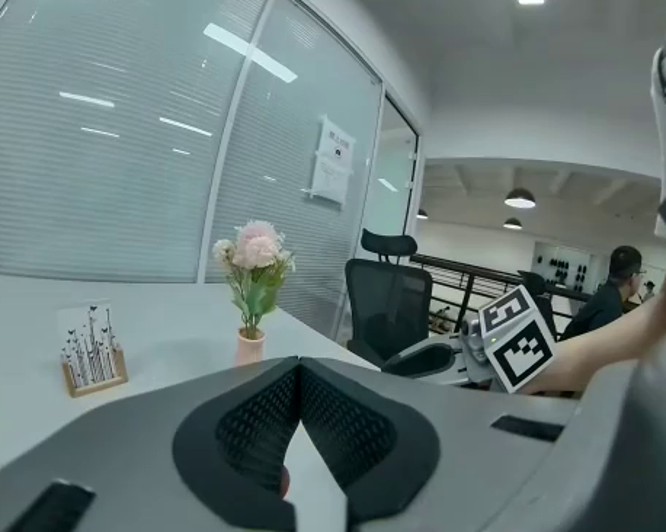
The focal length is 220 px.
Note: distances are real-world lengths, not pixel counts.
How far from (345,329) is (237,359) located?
158.7 centimetres

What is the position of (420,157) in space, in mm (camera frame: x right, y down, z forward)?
(1016, -1196, 2245)

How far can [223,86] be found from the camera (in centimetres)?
66.6

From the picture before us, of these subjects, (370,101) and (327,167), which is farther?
(370,101)

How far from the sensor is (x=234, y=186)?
849 mm

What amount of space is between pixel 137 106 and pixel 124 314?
70.5 centimetres

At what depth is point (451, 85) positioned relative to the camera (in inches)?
82.77

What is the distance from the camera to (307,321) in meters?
1.438

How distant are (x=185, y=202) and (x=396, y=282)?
108.1 cm

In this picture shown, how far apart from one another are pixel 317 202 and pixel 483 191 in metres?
5.038

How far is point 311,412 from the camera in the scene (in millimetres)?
91

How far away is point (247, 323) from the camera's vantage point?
0.331 metres

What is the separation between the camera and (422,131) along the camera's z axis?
2138 millimetres

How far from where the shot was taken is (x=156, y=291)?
0.617m

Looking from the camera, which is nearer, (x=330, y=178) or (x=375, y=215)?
(x=330, y=178)

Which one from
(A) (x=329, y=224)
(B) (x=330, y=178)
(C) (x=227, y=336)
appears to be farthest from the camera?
(A) (x=329, y=224)

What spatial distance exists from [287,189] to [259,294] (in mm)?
868

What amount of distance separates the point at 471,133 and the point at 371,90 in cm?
139.0

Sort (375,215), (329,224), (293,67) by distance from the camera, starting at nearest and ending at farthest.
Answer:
1. (293,67)
2. (329,224)
3. (375,215)

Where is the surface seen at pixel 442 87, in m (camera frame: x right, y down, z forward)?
(1.472, -2.210, 2.170)

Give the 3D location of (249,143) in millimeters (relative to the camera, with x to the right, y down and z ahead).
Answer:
(-365, -549, 840)

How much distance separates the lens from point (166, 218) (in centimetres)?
67.0

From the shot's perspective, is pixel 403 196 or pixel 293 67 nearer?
pixel 293 67
